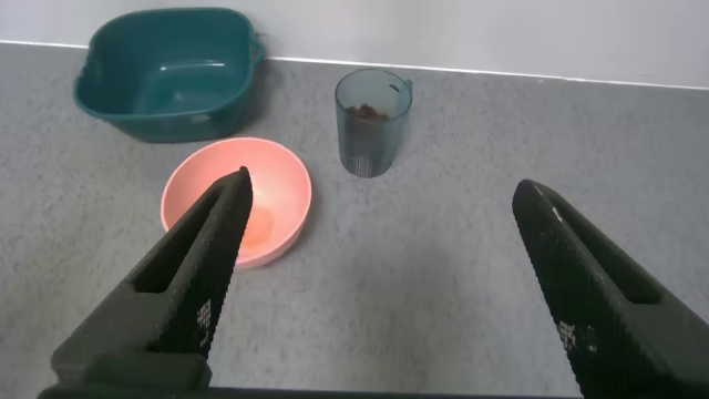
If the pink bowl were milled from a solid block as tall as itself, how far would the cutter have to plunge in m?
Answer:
0.064
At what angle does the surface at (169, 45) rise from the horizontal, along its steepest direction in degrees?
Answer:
74
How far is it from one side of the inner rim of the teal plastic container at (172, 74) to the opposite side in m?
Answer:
0.212
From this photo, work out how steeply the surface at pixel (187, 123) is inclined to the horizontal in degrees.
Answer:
70
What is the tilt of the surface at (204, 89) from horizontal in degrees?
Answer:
7
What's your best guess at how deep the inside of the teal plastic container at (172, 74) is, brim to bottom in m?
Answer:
0.081
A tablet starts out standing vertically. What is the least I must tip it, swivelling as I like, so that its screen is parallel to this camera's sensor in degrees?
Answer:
57
